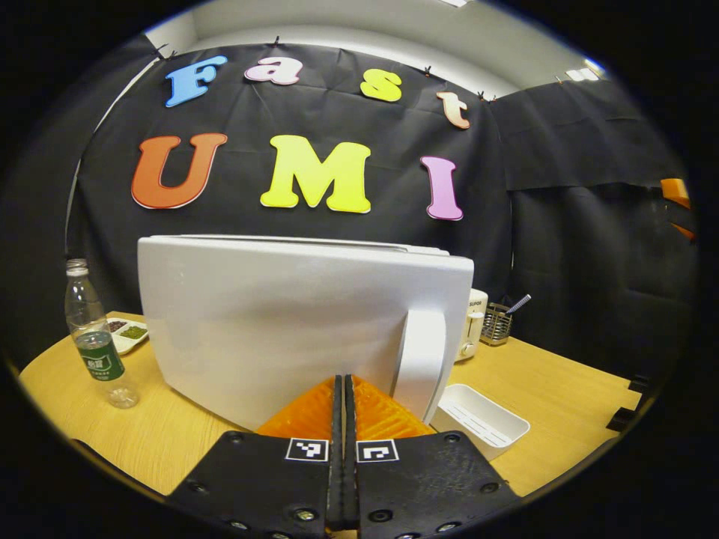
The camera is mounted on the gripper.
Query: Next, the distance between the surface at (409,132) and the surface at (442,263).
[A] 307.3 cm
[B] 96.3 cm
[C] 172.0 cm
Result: [B]
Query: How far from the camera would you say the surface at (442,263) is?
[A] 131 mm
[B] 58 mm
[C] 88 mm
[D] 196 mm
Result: [A]
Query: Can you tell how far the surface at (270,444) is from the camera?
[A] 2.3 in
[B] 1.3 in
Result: [A]
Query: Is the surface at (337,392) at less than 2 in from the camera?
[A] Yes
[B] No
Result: [B]
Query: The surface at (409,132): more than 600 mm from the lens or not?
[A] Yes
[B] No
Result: [A]
